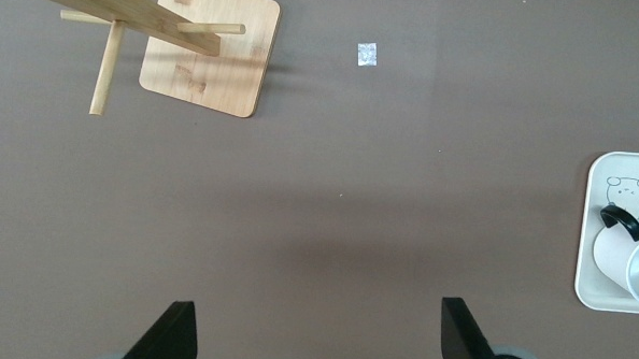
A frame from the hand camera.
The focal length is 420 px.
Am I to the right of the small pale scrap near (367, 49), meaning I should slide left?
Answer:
No
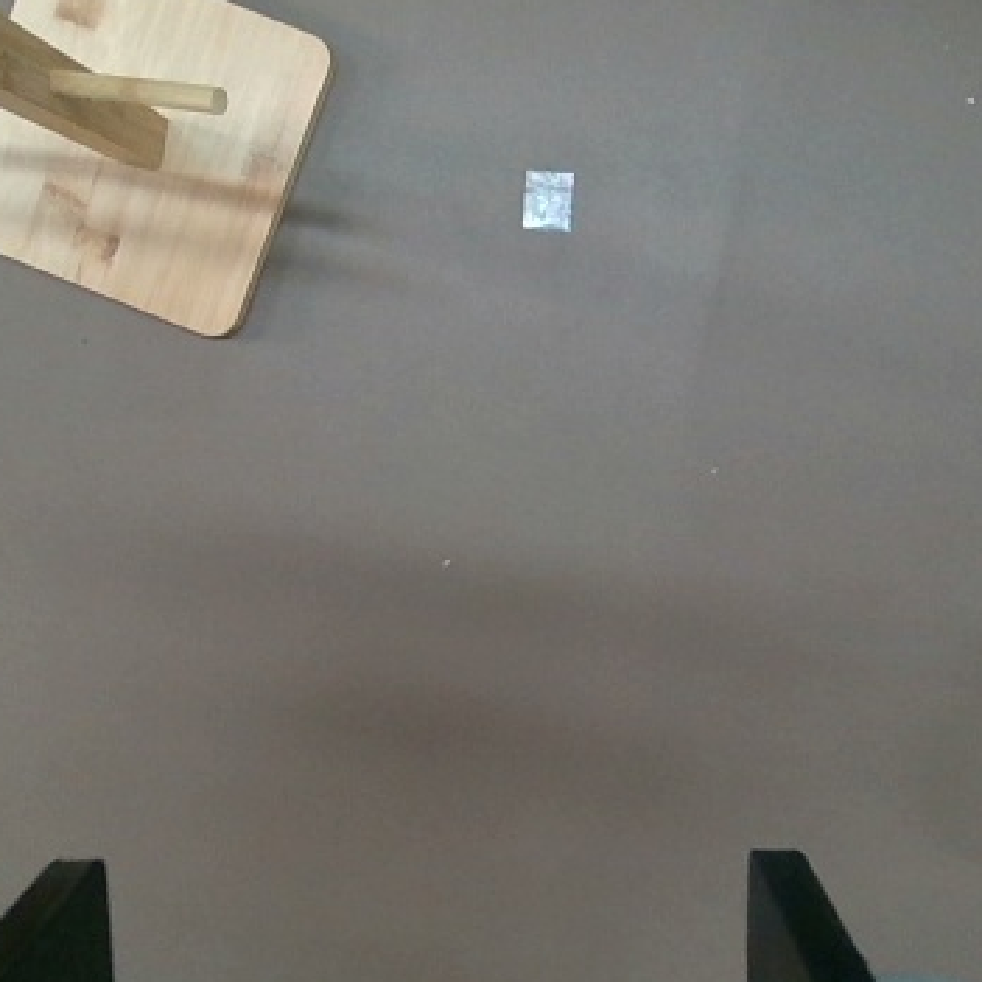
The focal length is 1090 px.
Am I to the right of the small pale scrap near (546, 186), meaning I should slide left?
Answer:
No
